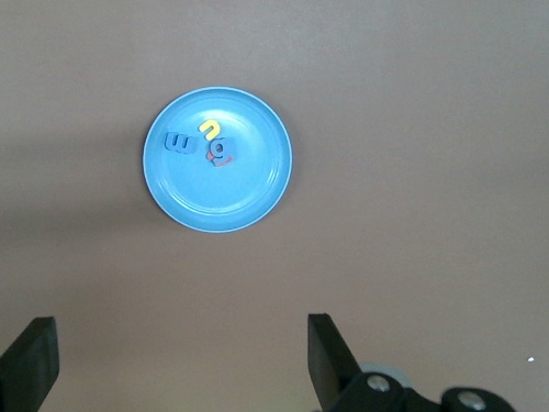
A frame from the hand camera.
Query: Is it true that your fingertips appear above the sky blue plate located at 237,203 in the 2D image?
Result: No.
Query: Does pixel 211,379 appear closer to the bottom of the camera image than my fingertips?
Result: Yes.
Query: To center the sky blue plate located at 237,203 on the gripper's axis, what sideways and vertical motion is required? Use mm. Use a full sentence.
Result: To line the gripper up with the sky blue plate located at 237,203 in its own frame, it should move 50 mm to the right and 42 mm down.
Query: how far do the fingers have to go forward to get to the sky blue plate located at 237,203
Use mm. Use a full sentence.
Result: In the gripper's forward direction, the gap from the tips to the sky blue plate located at 237,203 measures 430 mm.
